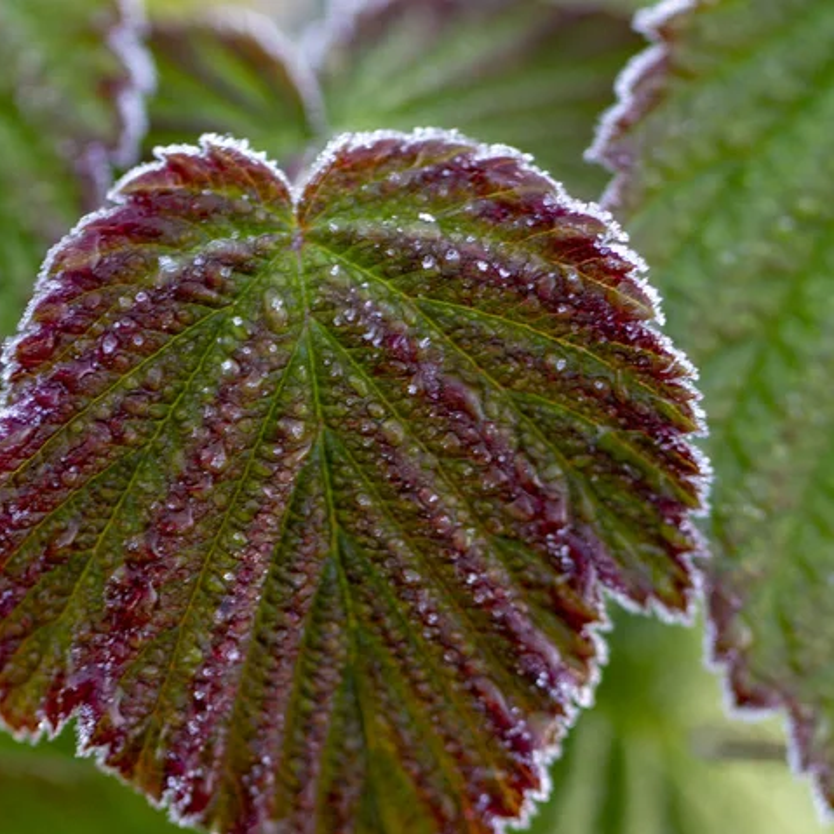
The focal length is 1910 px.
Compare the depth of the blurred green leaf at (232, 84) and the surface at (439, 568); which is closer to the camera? surface at (439, 568)
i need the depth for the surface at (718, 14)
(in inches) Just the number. 6.0
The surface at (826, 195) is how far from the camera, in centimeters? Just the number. 14.9
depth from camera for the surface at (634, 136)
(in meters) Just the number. 0.148
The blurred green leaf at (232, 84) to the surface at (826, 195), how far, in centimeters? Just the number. 5.6
